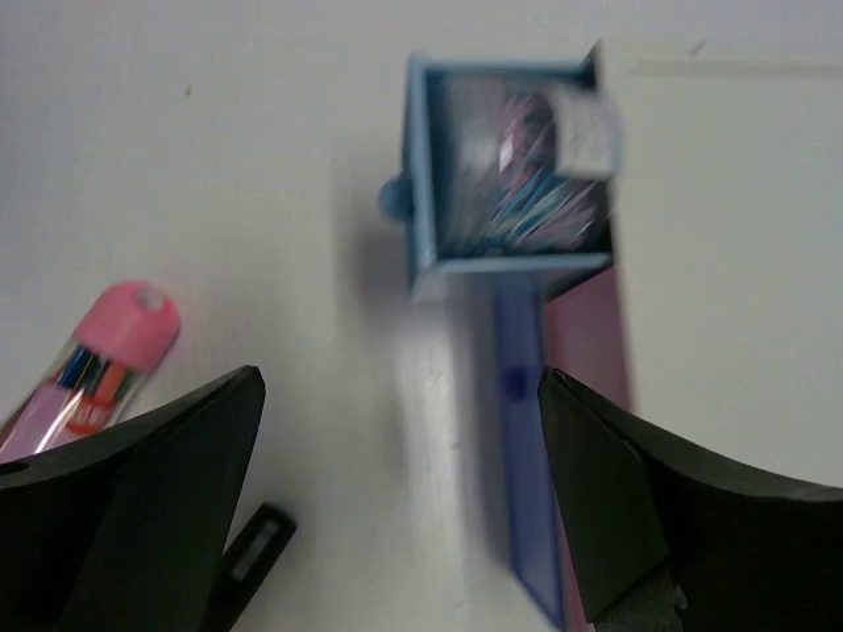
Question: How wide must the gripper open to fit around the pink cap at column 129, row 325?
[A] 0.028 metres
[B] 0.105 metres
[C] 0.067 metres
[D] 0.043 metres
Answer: D

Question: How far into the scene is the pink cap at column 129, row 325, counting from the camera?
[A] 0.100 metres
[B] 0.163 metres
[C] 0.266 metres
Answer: C

